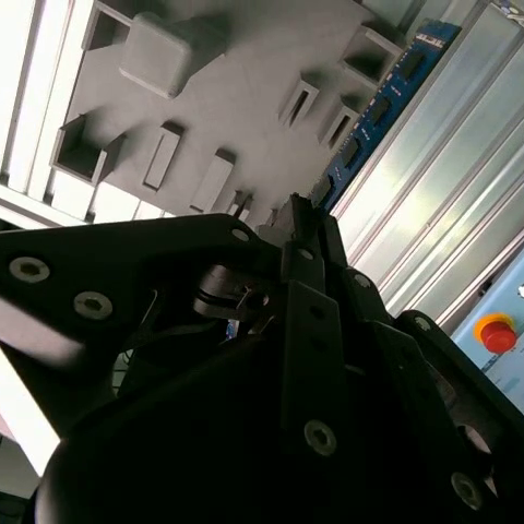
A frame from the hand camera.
Input: What's the camera's distance to the red button? Use mm. No need to be exact. Format: JSON
Output: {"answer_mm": 389}
Input: Check whether the red button measures more than 10 mm from side to side. Format: JSON
Output: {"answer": true}
